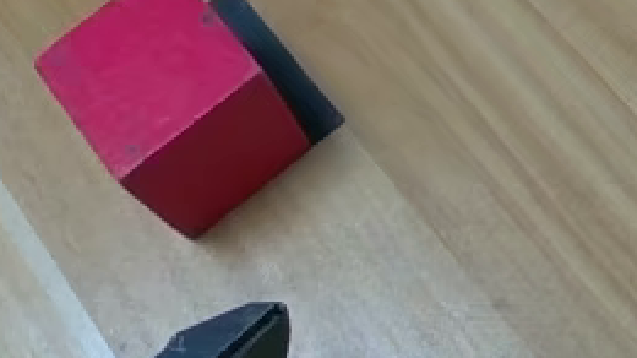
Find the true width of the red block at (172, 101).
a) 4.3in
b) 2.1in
b

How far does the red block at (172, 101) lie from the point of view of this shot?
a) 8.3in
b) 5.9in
a

